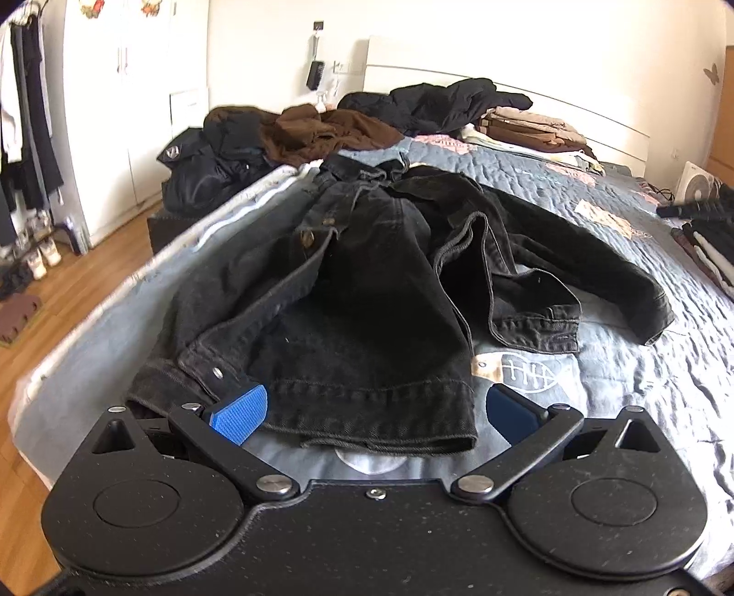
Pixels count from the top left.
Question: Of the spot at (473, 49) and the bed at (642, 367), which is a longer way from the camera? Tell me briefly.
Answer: It would be the spot at (473, 49).

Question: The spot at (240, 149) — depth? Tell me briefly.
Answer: Approximately 100.1cm.

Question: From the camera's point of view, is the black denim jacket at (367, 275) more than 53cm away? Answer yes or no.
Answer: No.

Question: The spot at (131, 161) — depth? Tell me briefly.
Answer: Approximately 137.0cm.

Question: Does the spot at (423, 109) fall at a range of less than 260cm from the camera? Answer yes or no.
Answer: Yes.

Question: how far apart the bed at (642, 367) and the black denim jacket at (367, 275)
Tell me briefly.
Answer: approx 35.2cm

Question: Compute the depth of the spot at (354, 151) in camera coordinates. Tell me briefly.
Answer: 93.3cm or so.

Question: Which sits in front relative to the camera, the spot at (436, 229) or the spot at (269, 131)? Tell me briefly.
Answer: The closer one is the spot at (436, 229).

